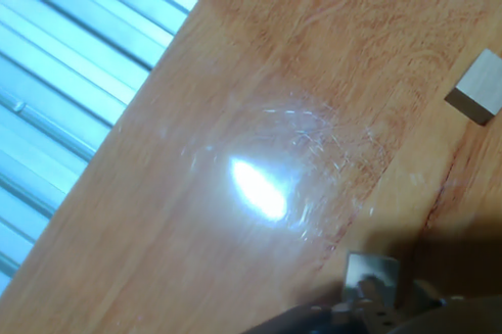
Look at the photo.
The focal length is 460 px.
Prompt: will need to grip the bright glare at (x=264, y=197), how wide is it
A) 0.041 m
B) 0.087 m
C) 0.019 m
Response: C

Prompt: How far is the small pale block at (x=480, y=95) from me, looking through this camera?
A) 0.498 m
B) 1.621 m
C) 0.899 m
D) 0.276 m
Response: D

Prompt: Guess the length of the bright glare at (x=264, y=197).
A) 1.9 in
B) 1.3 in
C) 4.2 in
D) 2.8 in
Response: A

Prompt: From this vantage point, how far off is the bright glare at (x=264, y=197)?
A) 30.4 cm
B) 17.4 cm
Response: A

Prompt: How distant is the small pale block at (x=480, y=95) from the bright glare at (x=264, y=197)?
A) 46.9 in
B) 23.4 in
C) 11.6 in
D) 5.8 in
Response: D

